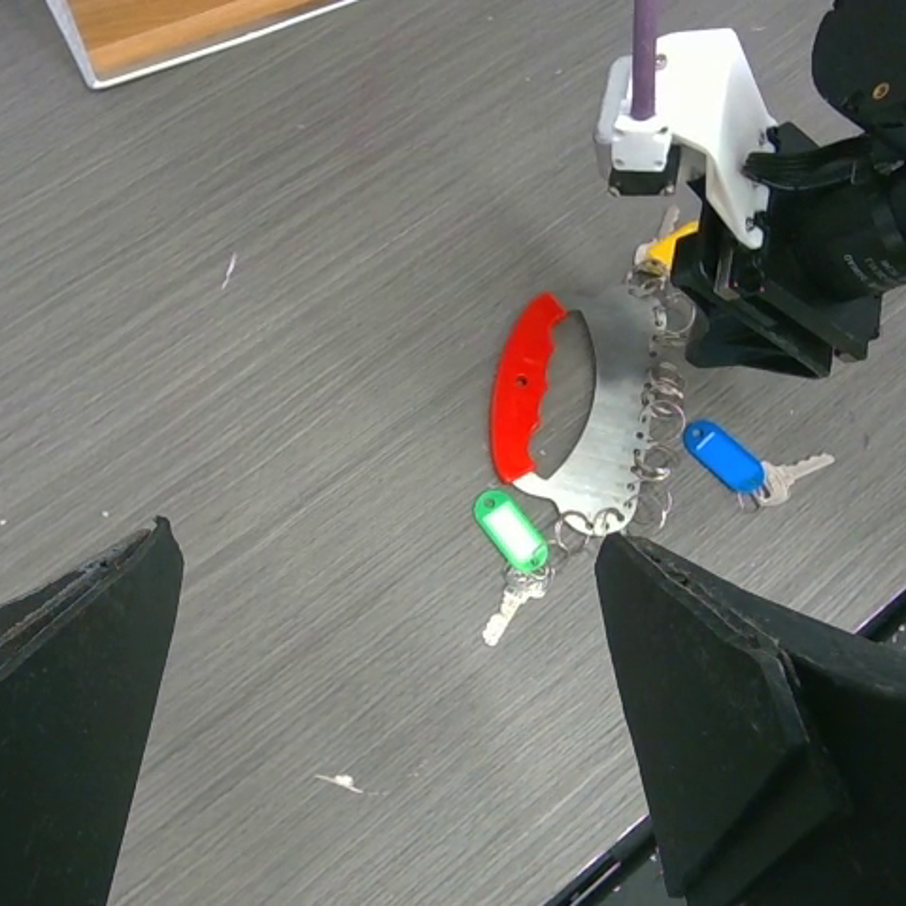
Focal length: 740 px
Query: If the picture were mirrored vertically, on which side of the blue key at (729, 461) would the curved red handle show up, right or left?
Result: left
Query: Right or left: which direction should I push the blue key at (729, 461) to close its gap with the photo's centre line?
Result: left
